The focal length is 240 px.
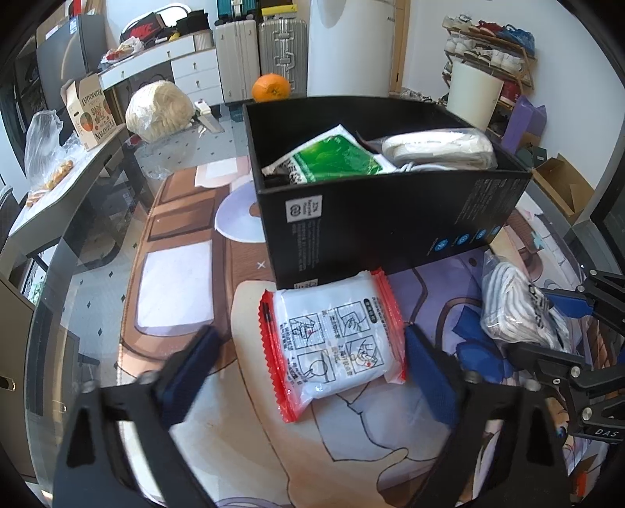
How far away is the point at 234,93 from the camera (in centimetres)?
139.6

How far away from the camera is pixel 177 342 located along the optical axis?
11.3 cm

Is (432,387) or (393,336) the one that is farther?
(393,336)

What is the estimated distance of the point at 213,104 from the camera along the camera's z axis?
56.23 inches

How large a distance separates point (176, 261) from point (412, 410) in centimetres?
16.9

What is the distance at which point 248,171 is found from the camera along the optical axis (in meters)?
0.211

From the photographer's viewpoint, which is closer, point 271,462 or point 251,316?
point 271,462

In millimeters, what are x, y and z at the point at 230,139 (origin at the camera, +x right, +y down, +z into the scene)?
(-103, -153, 266)

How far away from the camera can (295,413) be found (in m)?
0.087

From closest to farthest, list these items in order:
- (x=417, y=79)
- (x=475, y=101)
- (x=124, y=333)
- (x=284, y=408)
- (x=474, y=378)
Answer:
(x=474, y=378)
(x=284, y=408)
(x=124, y=333)
(x=475, y=101)
(x=417, y=79)

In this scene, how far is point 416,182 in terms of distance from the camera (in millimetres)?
85

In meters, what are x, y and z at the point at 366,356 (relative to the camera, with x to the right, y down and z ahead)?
(0.022, 0.039, 0.090)

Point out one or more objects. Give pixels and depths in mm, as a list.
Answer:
- red-edged white packet [332,348]: 93 mm
- bench [176,297]: 130 mm

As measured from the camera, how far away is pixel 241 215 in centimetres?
17.3

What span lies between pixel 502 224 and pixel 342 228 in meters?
0.141

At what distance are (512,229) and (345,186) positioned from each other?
20.5cm

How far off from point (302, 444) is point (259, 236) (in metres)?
0.128

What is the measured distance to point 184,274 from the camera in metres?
0.141
